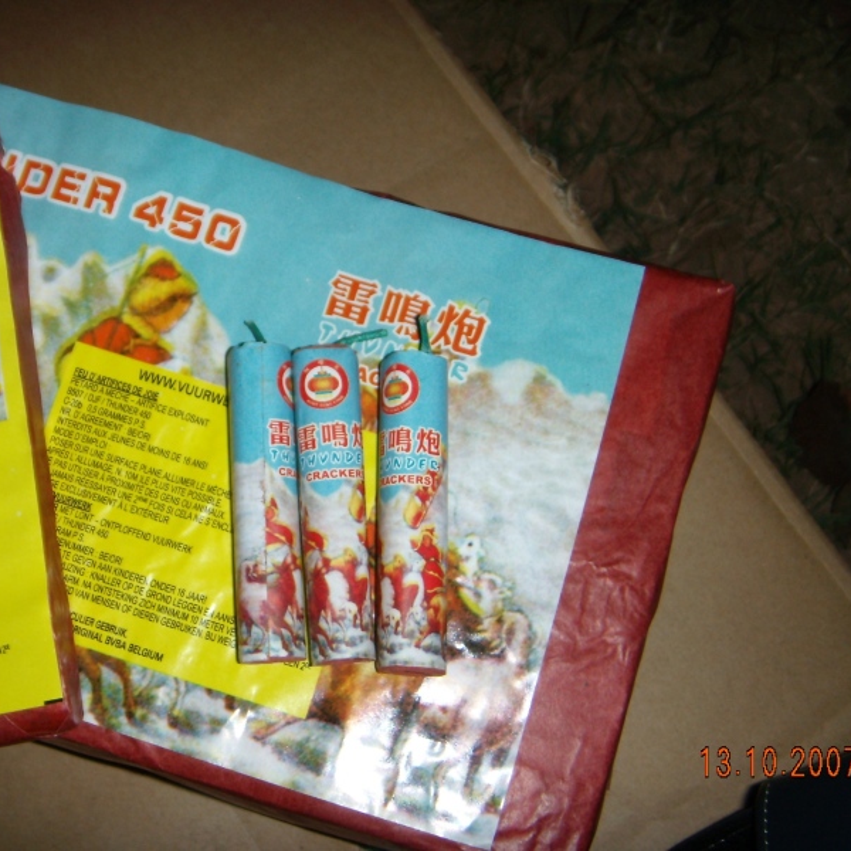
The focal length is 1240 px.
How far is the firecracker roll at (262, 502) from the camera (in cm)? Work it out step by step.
Edges: (258, 343), (272, 661)
Physical size ≈ 8.6 cm
Size in the image = √((272 - 258)² + (661 - 343)²) = 318 px
Distance = focal length · physical size / size in the image = 1240 · 8.6 / 318 = 33.5 cm
